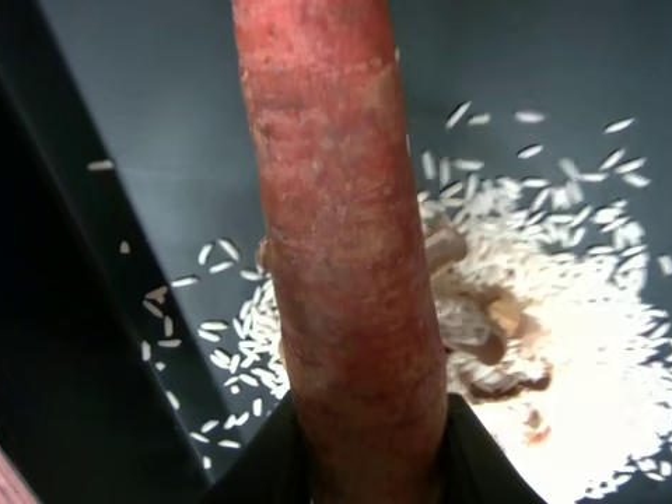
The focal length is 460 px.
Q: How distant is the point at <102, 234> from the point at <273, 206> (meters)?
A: 0.076
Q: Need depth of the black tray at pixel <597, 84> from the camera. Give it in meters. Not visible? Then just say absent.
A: 0.103
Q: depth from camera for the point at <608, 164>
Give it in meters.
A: 0.109
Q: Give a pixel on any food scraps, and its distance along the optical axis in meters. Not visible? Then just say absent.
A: <583, 352>, 0.125 meters
